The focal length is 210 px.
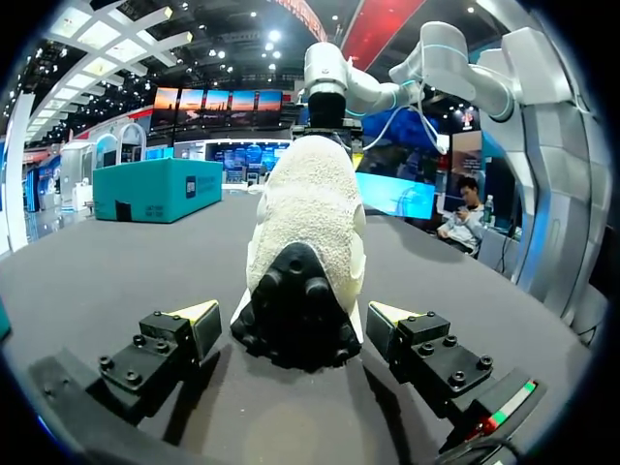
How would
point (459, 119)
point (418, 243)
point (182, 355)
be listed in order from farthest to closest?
point (459, 119), point (418, 243), point (182, 355)

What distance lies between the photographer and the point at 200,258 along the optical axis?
0.779ft

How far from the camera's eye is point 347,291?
98 mm

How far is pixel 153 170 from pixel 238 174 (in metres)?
5.28

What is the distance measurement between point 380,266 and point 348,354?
0.17 m

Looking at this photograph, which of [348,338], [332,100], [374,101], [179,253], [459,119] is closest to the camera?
[348,338]

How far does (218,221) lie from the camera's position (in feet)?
1.38

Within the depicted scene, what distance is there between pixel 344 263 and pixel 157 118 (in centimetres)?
674.9

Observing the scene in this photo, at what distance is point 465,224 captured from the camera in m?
1.42

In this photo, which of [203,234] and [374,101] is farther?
[374,101]

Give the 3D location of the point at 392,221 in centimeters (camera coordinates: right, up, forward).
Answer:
(27.0, 3.2, 57.9)

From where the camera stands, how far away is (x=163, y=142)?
14.566 feet

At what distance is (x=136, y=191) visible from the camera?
1.119 feet

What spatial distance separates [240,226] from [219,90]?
5962 millimetres

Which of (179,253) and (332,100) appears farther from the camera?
(332,100)

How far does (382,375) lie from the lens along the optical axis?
0.10 metres

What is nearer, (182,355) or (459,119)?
(182,355)

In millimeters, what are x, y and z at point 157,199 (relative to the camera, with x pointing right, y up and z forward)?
(-312, 70, 354)

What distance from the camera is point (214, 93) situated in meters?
4.34

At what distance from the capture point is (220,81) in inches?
166.18

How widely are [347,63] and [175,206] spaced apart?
1.747 ft

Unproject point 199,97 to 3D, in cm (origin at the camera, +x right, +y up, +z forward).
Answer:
(-291.6, 376.3, 426.7)

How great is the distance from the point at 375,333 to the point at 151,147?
262.79 inches
